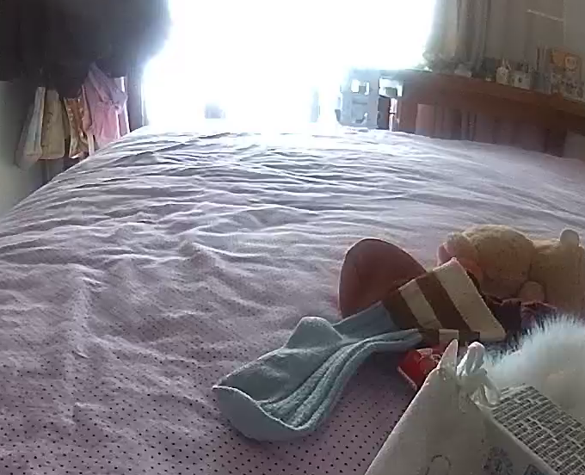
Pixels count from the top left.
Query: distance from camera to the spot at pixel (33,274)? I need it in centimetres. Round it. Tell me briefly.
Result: The estimated depth of the spot at pixel (33,274) from the camera is 40 cm.
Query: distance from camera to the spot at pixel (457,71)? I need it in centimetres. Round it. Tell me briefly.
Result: The estimated depth of the spot at pixel (457,71) from the camera is 233 cm.
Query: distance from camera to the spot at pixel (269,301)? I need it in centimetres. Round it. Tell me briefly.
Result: The estimated depth of the spot at pixel (269,301) from the camera is 38 cm.
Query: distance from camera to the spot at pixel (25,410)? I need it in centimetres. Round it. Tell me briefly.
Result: The estimated depth of the spot at pixel (25,410) from the camera is 23 cm.
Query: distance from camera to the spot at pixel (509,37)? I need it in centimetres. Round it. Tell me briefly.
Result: The estimated depth of the spot at pixel (509,37) from the camera is 246 cm.
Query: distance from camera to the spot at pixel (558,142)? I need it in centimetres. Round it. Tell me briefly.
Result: The estimated depth of the spot at pixel (558,142) from the camera is 242 cm.
